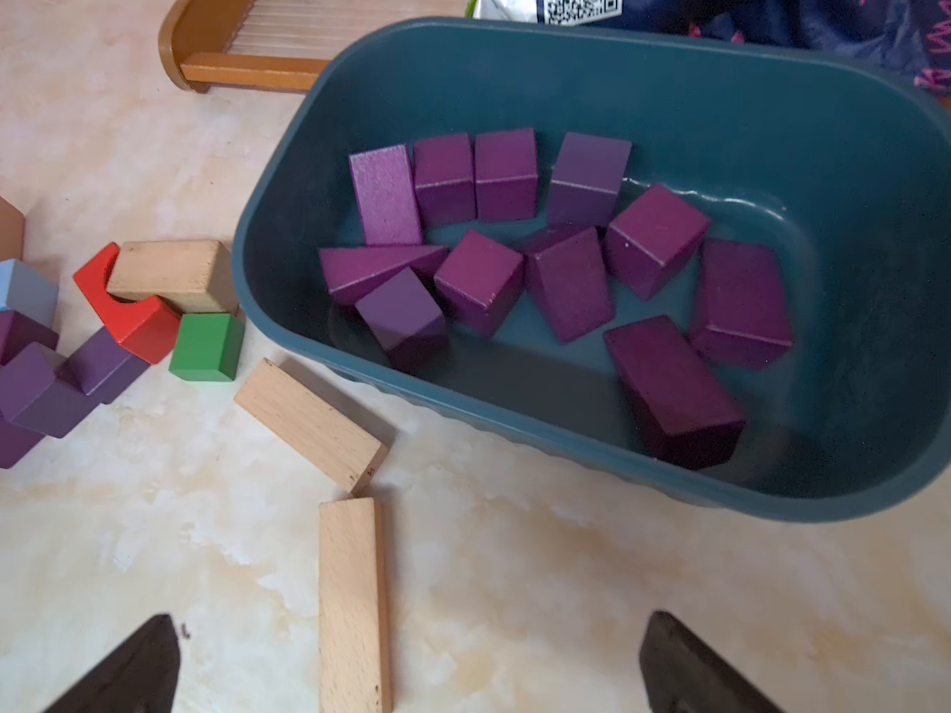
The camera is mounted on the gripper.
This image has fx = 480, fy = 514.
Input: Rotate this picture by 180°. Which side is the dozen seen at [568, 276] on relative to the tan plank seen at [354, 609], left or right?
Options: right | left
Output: left
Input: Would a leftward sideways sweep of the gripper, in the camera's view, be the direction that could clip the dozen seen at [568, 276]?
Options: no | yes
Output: no
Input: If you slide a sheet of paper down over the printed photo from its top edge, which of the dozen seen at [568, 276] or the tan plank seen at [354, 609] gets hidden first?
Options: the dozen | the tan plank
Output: the dozen
